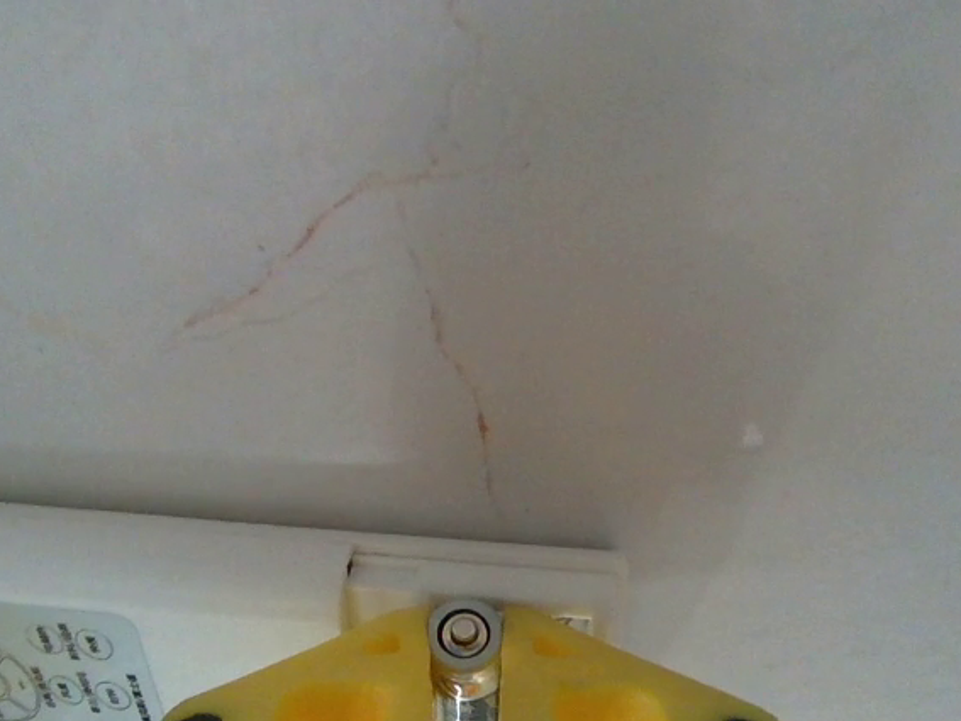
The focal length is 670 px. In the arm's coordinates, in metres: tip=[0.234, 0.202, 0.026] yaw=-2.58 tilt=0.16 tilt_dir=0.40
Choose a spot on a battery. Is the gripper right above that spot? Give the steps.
Battery: pixel (465, 633)
Going straight down, the gripper lands at: (470, 645)
Gap right in the picture: about 0.000 m
Gap up in the picture: about 0.008 m
Picture right, in the arm's axes = (cos(yaw), sin(yaw)) = (cos(-2.58), sin(-2.58)) = (-0.846, -0.533)
Picture up, in the arm's axes = (-sin(yaw), cos(yaw)) = (0.533, -0.846)
Move = gap right * picture right + gap up * picture up = 0.000 * (-0.846, -0.533) + 0.008 * (0.533, -0.846) = (0.004, -0.007) m
New position = tip + move = (0.234, 0.202) + (0.004, -0.007) = (0.238, 0.195) m
Distance to move = sqrt(0.004^2 + (-0.007)^2) = 0.008 m
Lined up (within 0.02 m)? 0.008 < 0.02, so yes
